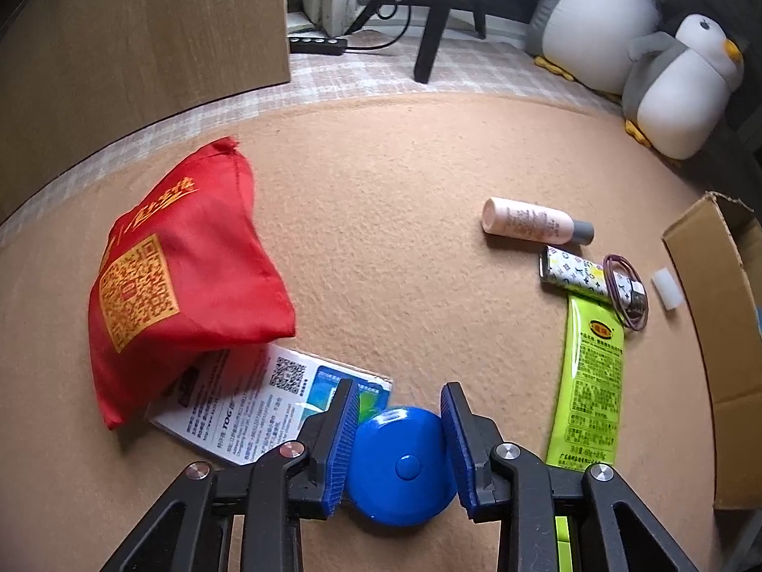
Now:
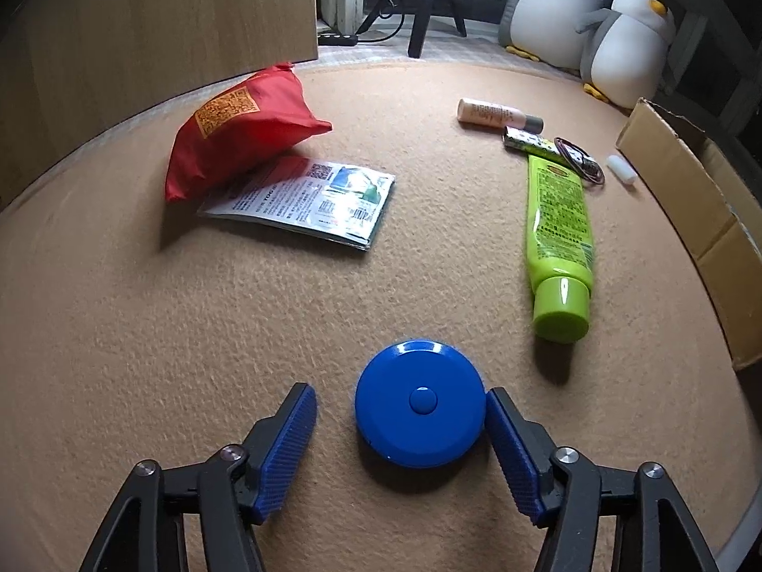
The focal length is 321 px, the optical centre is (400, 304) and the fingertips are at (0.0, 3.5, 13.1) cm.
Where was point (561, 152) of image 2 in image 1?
[610, 289]
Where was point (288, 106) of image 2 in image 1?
[224, 275]
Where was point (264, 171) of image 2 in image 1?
[214, 360]
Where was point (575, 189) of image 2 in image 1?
[616, 364]
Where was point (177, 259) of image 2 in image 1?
[144, 470]
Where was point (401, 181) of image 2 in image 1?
[399, 381]
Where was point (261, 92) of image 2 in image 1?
[179, 249]
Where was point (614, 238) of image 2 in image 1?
[637, 413]
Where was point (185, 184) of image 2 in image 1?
[117, 406]
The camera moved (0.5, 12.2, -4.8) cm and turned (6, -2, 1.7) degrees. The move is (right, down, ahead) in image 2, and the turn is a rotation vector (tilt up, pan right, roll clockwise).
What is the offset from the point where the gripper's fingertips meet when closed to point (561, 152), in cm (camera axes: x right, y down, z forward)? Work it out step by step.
In image 1: (610, 289)
Lens distortion: too large to triangulate
Estimated depth ≈ 20.2 cm
Right of the camera ≈ 12.3 cm
Down from the camera ≈ -11.6 cm
From the fingertips = (right, down, depth) − fingertips = (12.3, -11.6, 20.2) − (0.0, 3.5, 13.1) = (12.3, -15.1, 7.1) cm
Is that point where the fingertips would close? no
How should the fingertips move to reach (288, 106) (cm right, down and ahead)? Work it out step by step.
In image 1: (224, 275)
Lens distortion: too large to triangulate
Estimated depth ≈ 15.8 cm
Right of the camera ≈ -6.8 cm
Down from the camera ≈ -12.0 cm
From the fingertips = (right, down, depth) − fingertips = (-6.8, -12.0, 15.8) − (0.0, 3.5, 13.1) = (-6.8, -15.5, 2.7) cm
Is that point where the fingertips would close? no
